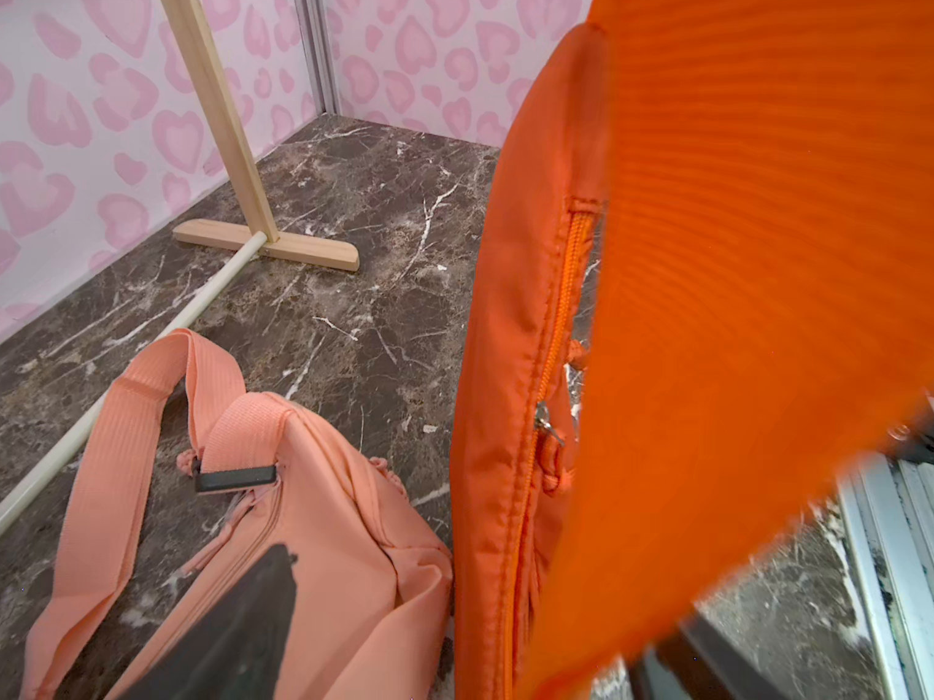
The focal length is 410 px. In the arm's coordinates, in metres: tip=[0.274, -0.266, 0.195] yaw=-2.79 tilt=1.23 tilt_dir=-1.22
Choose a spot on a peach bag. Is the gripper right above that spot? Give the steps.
Peach bag: at (307, 525)
Spot straight below the gripper: (447, 673)
Offset right in the picture ≈ -0.086 m
Offset up in the picture ≈ 0.064 m
Picture right, in the arm's axes = (cos(yaw), sin(yaw)) = (cos(-2.79), sin(-2.79)) = (-0.939, -0.344)
Picture up, in the arm's axes = (-sin(yaw), cos(yaw)) = (0.344, -0.939)
Move = offset right × picture right + offset up × picture up = -0.086 × (-0.939, -0.344) + 0.064 × (0.344, -0.939) = (0.103, -0.031) m
Goal = tip + move = (0.274, -0.266) + (0.103, -0.031) = (0.377, -0.297) m
Distance to move = √(0.103² + (-0.031)²) = 0.108 m
Lined up (within 0.02 m)? 0.108 ≥ 0.02, so no
